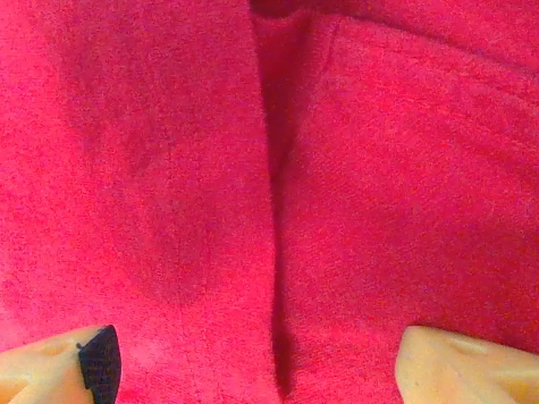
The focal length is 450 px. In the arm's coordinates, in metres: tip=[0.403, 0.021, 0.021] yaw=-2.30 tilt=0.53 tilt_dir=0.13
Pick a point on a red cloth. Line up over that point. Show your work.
Red cloth: at (264, 137)
Going straight down, the gripper lands at: (267, 342)
Gap right in the picture ~ 0.000 m
Gap up in the picture ~ 0.045 m
Picture right, in the arm's axes = (cos(yaw), sin(yaw)) = (cos(-2.30), sin(-2.30)) = (-0.666, -0.746)
Picture up, in the arm's axes = (-sin(yaw), cos(yaw)) = (0.746, -0.666)
Move = gap right * picture right + gap up * picture up = 0.000 * (-0.666, -0.746) + 0.045 * (0.746, -0.666) = (0.034, -0.030) m
New position = tip + move = (0.403, 0.021) + (0.034, -0.030) = (0.437, -0.009) m
Length of the move = sqrt(0.034**2 + (-0.030)**2) = 0.045 m
Lined up to begin with (within 0.02 m)? 0.045 >= 0.02, so no
